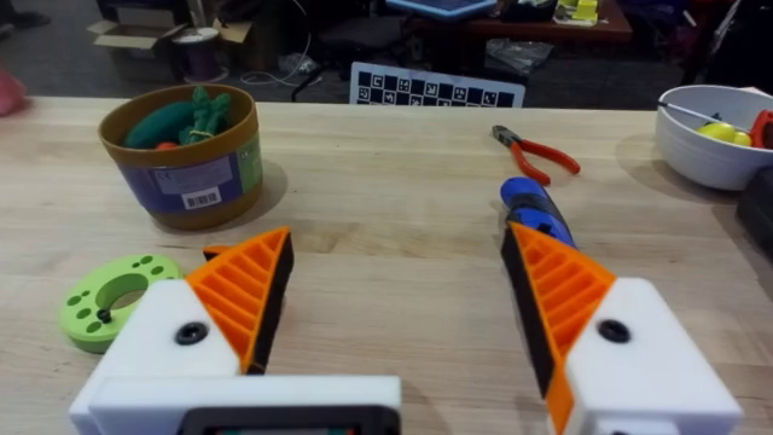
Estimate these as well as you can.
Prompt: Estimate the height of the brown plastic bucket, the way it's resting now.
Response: It stands 9.8cm high.

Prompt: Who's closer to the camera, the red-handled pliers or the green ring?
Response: Should be the green ring.

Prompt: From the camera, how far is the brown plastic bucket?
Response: 40.0cm, roughly.

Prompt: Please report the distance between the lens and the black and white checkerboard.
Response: It's roughly 162.7cm from the lens.

